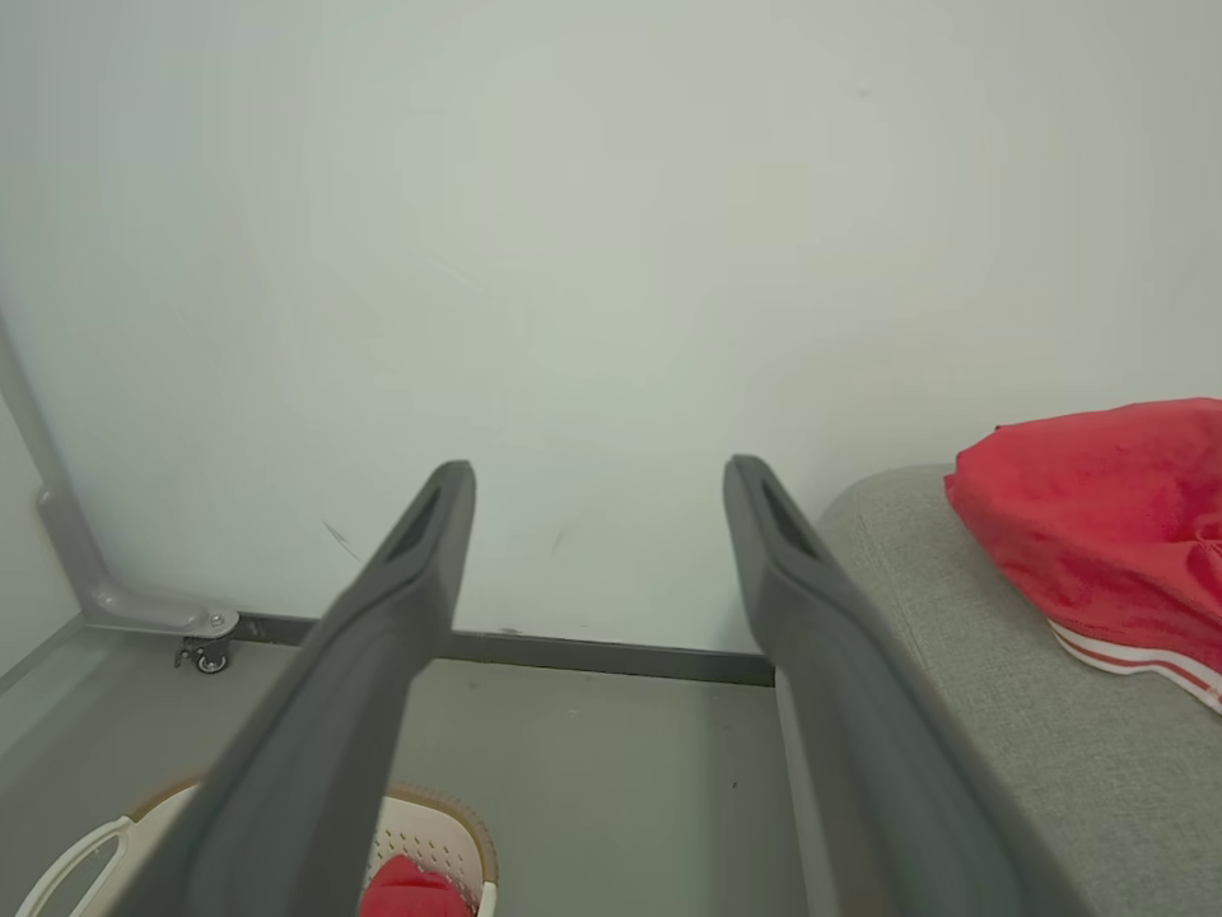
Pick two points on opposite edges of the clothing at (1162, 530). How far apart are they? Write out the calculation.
Real size ≈ 13.4 cm
Opposite edges: (1162, 403), (1162, 674)
Size in the image = 674 − 403 = 271 px
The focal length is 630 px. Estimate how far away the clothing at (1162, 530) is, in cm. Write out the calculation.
Distance from the camera = focal length × real size / size in the image = 630 × 13.4 / 271 = 31.2 cm
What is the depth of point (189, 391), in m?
0.68
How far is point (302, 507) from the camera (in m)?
0.73
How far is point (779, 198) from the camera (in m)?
0.49
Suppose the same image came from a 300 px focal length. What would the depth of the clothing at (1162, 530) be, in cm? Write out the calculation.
Distance from the camera = focal length × real size / size in the image = 300 × 13.4 / 271 = 14.8 cm
